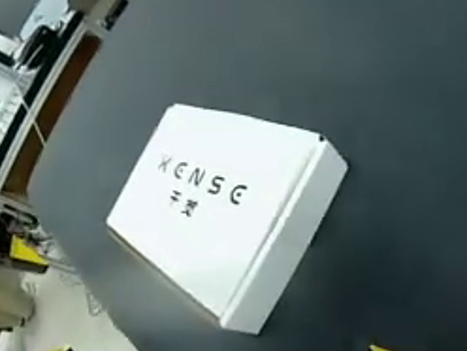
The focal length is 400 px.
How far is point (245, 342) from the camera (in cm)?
27.5
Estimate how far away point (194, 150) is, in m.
0.32
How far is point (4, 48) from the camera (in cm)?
263.9
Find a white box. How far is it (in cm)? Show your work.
Location: (228, 193)
Edge pixels: (177, 286), (268, 122)
Apparent span = √((268 − 177)² + (286 − 122)²) = 188 px
True span ≈ 13.4 cm
Distance from the camera = focal length × true span ÷ apparent span = 400 × 13.4 ÷ 188 = 28.5 cm
